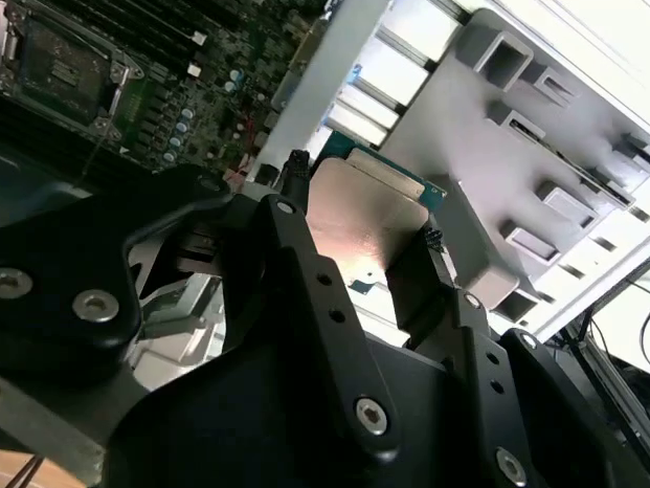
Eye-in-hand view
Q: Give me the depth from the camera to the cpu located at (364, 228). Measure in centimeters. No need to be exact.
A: 15 cm
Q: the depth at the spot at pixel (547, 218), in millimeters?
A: 384 mm
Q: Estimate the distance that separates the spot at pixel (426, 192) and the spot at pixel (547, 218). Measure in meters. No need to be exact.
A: 0.30 m
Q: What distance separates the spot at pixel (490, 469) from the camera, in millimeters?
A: 63 mm
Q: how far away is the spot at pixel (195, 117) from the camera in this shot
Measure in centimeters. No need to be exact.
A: 33 cm
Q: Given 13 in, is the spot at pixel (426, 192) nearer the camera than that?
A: Yes
